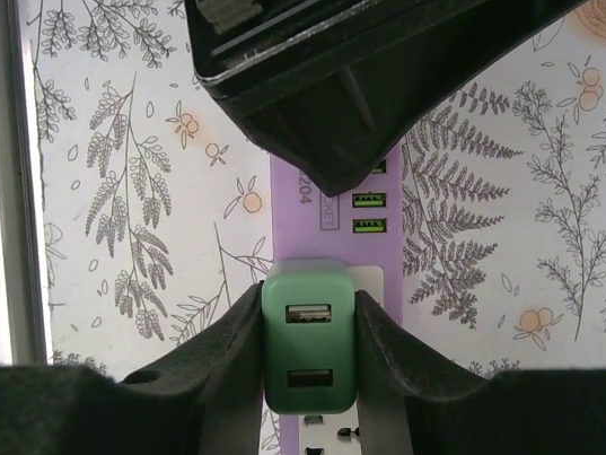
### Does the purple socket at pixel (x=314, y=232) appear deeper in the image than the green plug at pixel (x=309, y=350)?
Yep.

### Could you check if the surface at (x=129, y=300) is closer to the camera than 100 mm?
Nope.

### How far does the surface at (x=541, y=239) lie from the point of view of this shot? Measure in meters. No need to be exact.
0.20 m.

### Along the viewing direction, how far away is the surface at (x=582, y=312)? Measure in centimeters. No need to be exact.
21 cm.

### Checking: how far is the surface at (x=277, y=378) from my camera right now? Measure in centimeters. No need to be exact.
12 cm.

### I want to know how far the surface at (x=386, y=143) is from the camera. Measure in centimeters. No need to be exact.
13 cm.

